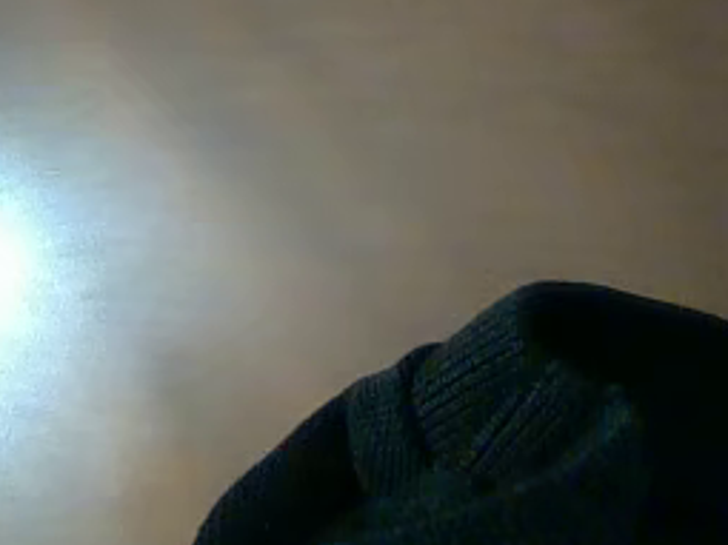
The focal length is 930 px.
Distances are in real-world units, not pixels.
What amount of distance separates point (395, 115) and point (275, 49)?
4.0 centimetres

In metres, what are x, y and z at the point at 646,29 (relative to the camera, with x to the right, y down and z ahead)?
(0.061, -0.054, 0.222)

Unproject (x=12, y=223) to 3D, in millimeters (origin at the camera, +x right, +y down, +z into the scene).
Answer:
(-108, -15, 271)

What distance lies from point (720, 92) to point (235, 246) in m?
0.118

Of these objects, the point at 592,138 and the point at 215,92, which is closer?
the point at 592,138

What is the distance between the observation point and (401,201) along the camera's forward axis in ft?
0.766

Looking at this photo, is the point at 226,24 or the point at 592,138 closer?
the point at 592,138

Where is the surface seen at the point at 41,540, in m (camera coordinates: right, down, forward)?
(-0.092, 0.077, 0.252)

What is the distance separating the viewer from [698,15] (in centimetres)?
21.9

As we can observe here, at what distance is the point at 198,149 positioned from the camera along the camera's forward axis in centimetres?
25.5

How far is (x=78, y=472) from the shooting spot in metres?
0.251

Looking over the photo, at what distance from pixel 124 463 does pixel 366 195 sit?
0.098 metres

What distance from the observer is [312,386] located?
0.233 metres

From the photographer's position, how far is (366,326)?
23.1 cm

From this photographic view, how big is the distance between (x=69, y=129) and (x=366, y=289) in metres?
0.107

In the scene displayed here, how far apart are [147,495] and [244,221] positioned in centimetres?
7.8

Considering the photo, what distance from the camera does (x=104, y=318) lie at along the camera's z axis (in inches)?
10.08

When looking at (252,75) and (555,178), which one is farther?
(252,75)

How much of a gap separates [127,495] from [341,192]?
0.100 meters

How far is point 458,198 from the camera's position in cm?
22.9

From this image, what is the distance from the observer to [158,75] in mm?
263
